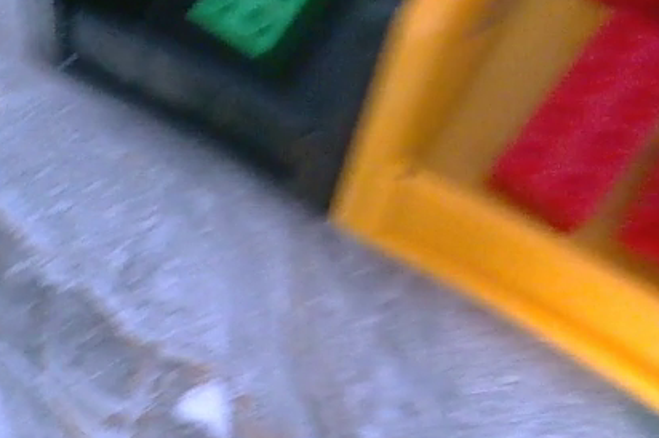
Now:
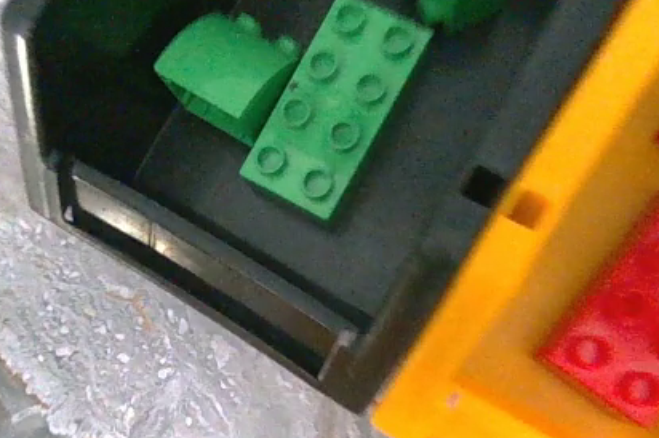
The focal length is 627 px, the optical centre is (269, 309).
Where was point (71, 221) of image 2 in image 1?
[70, 64]
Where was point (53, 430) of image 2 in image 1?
[50, 278]
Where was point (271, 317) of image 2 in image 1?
[247, 129]
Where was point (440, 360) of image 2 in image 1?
[392, 123]
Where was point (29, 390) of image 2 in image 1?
[28, 243]
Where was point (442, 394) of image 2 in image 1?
[396, 166]
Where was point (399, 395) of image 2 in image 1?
[359, 177]
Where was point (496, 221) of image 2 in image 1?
out of view
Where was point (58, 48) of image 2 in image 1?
out of view
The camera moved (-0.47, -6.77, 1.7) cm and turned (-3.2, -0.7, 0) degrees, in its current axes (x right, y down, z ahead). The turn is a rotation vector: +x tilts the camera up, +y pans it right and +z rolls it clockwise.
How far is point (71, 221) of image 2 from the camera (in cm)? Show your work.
In image 1: (70, 64)
Lens distortion: small
Without the rotation = (70, 64) rotated by (3.2, 0.7, 0) degrees = (74, 24)
Disparity in y = 24 - 221 = -197 px
Pixels from centre = 24 - 309 = -285 px
Depth = (focal length · move down - pixels from centre · move ahead) / disparity = (627 · (-6.77) - (-285) · 1.7) / (-197) = (-4244.79 - (-484.5)) / (-197) = -3760.29 / (-197) = 19.1 cm
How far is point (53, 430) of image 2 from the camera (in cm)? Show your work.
In image 1: (50, 278)
Lens distortion: small
Without the rotation = (50, 278) rotated by (3.2, 0.7, 0) degrees = (58, 243)
Disparity in y = 243 - 430 = -187 px
Pixels from centre = 243 - 309 = -66 px
Depth = (focal length · move down - pixels from centre · move ahead) / disparity = (627 · (-6.77) - (-66) · 1.7) / (-187) = (-4244.79 - (-112.2)) / (-187) = -4132.59 / (-187) = 22.1 cm
